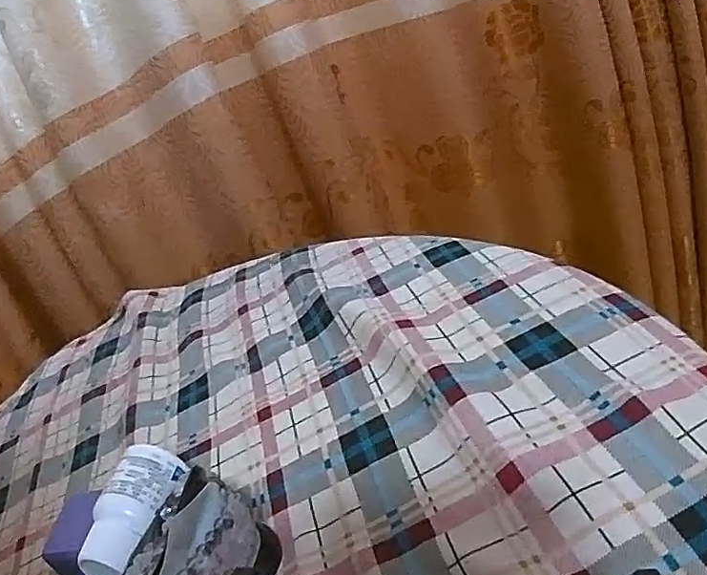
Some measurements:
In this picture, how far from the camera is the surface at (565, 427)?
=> It's about 0.179 meters away.
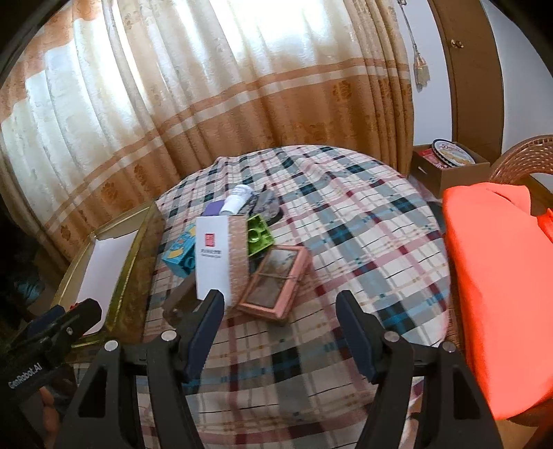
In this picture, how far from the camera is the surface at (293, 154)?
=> It's about 0.396 meters away.
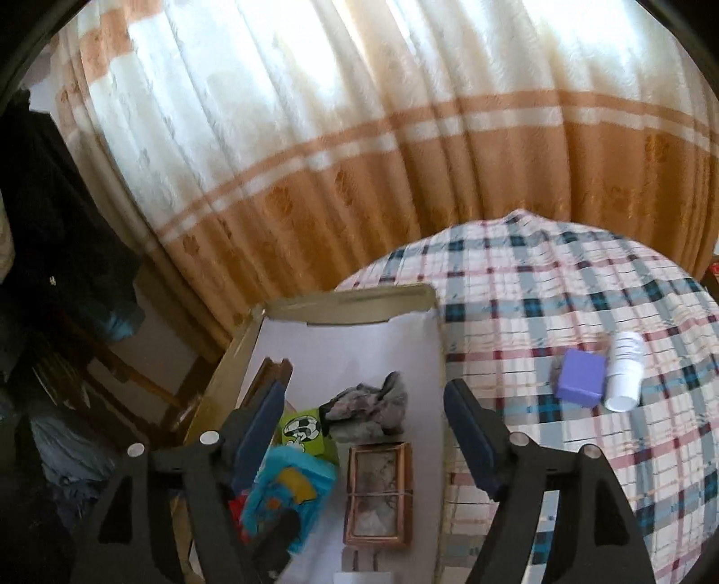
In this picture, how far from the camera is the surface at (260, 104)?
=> It's about 0.470 meters away.
